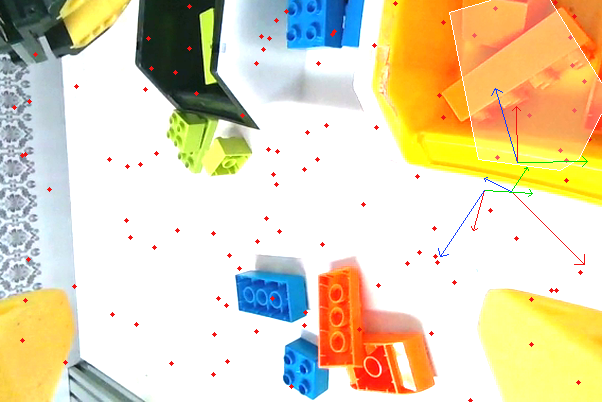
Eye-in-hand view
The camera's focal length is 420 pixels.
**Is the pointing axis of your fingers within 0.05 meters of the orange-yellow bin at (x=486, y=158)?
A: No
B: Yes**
A

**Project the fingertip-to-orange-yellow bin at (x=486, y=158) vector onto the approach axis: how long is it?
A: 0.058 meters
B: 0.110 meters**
B

